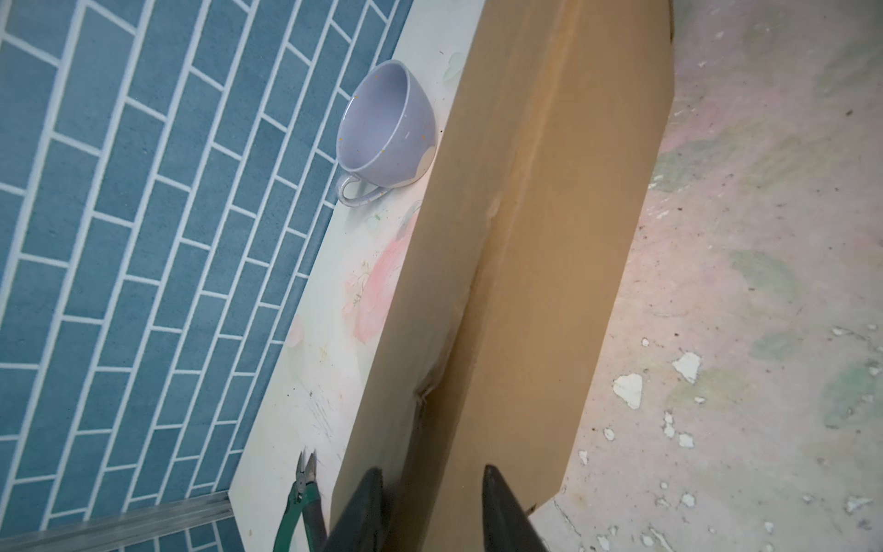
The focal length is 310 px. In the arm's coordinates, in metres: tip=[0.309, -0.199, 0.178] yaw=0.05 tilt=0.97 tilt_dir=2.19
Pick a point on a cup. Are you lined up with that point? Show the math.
Cup: at (406, 127)
Spot straight below the gripper: (431, 471)
Error right in the image: about -0.107 m
Error up in the image: about 0.260 m
Image right, in the arm's axes = (cos(yaw), sin(yaw)) = (cos(0.05), sin(0.05)) = (0.999, 0.050)
Image up, in the arm's axes = (-sin(yaw), cos(yaw)) = (-0.050, 0.999)
Move = error right * image right + error up * image up = -0.107 * (0.999, 0.050) + 0.260 * (-0.050, 0.999) = (-0.120, 0.254) m
New position = tip + move = (0.309, -0.199) + (-0.120, 0.254) = (0.189, 0.055) m
Distance to move = sqrt((-0.120)^2 + 0.254^2) = 0.281 m
Lined up (within 0.02 m)? 0.281 >= 0.02, so no
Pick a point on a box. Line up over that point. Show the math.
Box: at (483, 369)
Spot straight below the gripper: (431, 471)
Error right in the image: about 0.016 m
Error up in the image: about 0.028 m
Image right, in the arm's axes = (cos(yaw), sin(yaw)) = (cos(0.05), sin(0.05)) = (0.999, 0.050)
Image up, in the arm's axes = (-sin(yaw), cos(yaw)) = (-0.050, 0.999)
Move = error right * image right + error up * image up = 0.016 * (0.999, 0.050) + 0.028 * (-0.050, 0.999) = (0.015, 0.029) m
New position = tip + move = (0.309, -0.199) + (0.015, 0.029) = (0.324, -0.170) m
Distance to move = sqrt(0.015^2 + 0.029^2) = 0.033 m
Already lined up (within 0.02 m)? 0.033 >= 0.02, so no
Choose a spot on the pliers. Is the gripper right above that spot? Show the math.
Pliers: at (305, 501)
Spot straight below the gripper: (431, 471)
Error right in the image: about -0.340 m
Error up in the image: about -0.097 m
Image right, in the arm's axes = (cos(yaw), sin(yaw)) = (cos(0.05), sin(0.05)) = (0.999, 0.050)
Image up, in the arm's axes = (-sin(yaw), cos(yaw)) = (-0.050, 0.999)
Move = error right * image right + error up * image up = -0.340 * (0.999, 0.050) + (-0.097) * (-0.050, 0.999) = (-0.335, -0.114) m
New position = tip + move = (0.309, -0.199) + (-0.335, -0.114) = (-0.026, -0.313) m
Distance to move = sqrt((-0.335)^2 + (-0.114)^2) = 0.354 m
Lined up (within 0.02 m)? 0.354 >= 0.02, so no
